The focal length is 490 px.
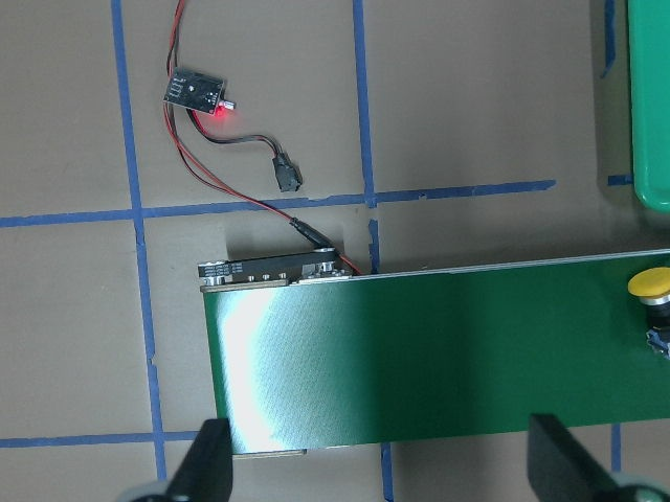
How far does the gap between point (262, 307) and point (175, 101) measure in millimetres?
220

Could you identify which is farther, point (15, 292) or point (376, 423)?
point (15, 292)

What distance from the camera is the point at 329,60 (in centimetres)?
48.1

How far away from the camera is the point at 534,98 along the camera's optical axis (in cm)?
47.9

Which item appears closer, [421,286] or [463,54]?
[421,286]

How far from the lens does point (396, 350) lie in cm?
43.0

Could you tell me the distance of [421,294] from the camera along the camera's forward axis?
426 millimetres

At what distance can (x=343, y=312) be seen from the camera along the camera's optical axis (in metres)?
0.429

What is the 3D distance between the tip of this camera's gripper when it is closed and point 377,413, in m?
0.288

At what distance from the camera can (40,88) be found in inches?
19.32

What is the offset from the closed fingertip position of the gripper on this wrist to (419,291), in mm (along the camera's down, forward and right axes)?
(-24, 265, 59)

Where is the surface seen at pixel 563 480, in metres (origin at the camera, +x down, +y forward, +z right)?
(0.057, 0.121, 0.056)

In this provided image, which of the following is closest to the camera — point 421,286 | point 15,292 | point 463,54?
point 421,286

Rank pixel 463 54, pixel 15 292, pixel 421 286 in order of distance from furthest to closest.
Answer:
pixel 15 292
pixel 463 54
pixel 421 286

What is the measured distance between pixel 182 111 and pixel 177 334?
0.229m

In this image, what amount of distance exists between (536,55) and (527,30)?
26 mm

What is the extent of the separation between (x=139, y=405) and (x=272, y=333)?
19.6cm

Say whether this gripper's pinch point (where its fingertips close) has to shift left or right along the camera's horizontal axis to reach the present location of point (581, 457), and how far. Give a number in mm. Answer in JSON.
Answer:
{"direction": "right", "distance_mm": 47}

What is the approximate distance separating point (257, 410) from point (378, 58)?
35.6 centimetres

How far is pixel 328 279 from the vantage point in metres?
0.428

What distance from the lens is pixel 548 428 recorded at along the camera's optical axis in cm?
13.3

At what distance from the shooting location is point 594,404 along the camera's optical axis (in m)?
0.428

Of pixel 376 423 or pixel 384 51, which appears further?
pixel 384 51

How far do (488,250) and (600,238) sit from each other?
11.2 cm

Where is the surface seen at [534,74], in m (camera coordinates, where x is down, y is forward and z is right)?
(-0.176, 0.477, 0.193)

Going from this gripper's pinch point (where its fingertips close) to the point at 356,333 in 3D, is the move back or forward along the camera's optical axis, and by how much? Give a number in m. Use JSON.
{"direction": "forward", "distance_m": 0.270}

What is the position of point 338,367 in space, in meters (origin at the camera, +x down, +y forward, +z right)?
(0.102, 0.432, 0.001)
